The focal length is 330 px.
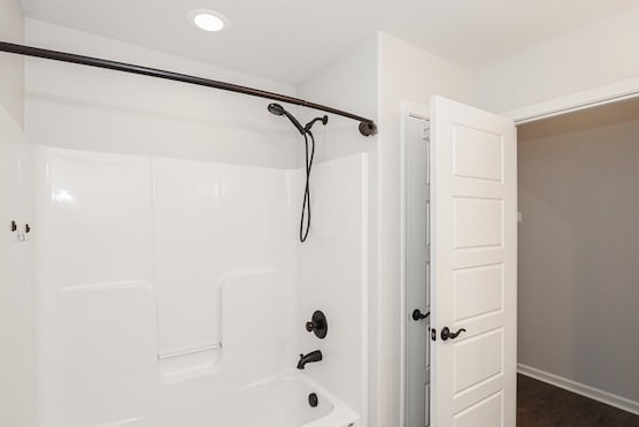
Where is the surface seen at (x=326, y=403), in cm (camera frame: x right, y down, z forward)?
(4, 112, 190)

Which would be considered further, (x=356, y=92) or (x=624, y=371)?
(x=624, y=371)

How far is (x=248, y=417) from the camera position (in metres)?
2.03

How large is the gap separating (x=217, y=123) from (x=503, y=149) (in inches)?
68.7

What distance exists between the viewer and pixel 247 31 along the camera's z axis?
175 centimetres

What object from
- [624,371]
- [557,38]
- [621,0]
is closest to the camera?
[621,0]

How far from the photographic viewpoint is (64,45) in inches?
66.6

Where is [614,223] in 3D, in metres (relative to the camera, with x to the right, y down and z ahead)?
(2.53, 0.09, 2.79)

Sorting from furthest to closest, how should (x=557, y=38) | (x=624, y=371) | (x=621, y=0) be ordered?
(x=624, y=371), (x=557, y=38), (x=621, y=0)

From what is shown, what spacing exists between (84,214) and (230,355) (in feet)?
3.71

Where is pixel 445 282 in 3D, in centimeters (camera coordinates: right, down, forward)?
(61, 34, 158)

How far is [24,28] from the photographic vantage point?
1599mm

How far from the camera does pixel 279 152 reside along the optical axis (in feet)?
7.73

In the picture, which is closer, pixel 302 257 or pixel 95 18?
pixel 95 18

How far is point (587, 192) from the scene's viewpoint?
294 centimetres

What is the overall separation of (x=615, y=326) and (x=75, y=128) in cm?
415

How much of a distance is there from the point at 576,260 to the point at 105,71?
3900 millimetres

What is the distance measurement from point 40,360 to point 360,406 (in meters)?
1.57

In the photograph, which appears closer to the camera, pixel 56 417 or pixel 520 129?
pixel 56 417

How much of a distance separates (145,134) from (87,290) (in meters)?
0.88

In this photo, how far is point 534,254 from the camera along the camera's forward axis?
3279 mm

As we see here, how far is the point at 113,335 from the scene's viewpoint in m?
1.68

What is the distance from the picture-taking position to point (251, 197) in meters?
2.14
